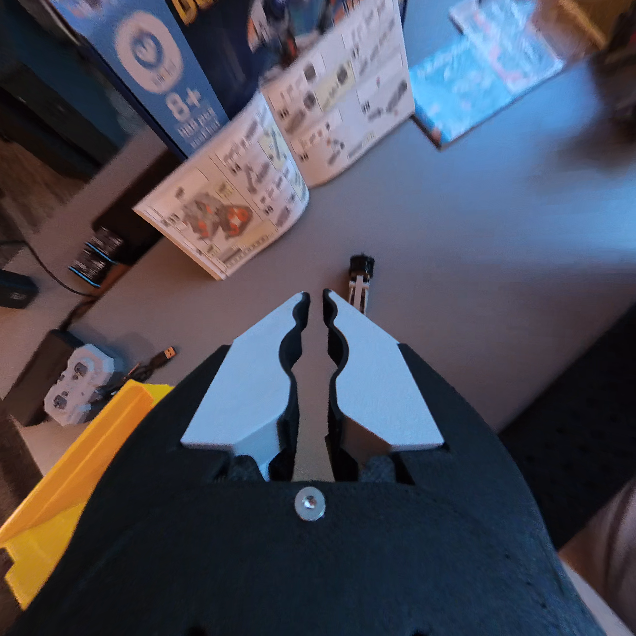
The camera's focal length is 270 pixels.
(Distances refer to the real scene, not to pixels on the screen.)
- the spot at pixel (603,470) / the spot at pixel (583,35) distance: 52.8 cm
- closer to viewer the spot at pixel (484,405) vs the spot at pixel (335,487): the spot at pixel (335,487)
- camera depth of the spot at pixel (159,198): 29.6 cm
- viewer distance to the spot at pixel (195,148): 28.0 cm
- distant one of the spot at pixel (603,470), the spot at pixel (583,35): the spot at pixel (583,35)
- measured depth of the spot at pixel (38,541): 28.2 cm
